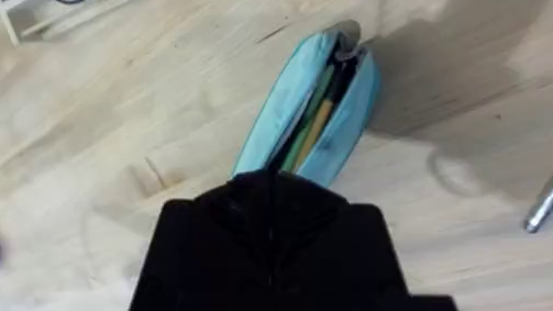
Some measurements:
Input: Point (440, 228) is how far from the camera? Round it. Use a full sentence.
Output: The distance from the camera to point (440, 228) is 37 centimetres.
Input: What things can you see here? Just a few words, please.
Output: Open pouch with pencils, wooden table, silver object, black gripper
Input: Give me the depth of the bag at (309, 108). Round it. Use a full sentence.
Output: In this image, the depth of the bag at (309, 108) is roughly 32 centimetres.
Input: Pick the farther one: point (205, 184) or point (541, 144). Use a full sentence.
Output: Ranking point (205, 184) and point (541, 144) by depth, the farther comes out as point (205, 184).
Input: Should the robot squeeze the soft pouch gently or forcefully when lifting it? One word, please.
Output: Gently
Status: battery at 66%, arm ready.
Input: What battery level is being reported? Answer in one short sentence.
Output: The battery is at 66%.
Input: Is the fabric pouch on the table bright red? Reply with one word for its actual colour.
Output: Blue
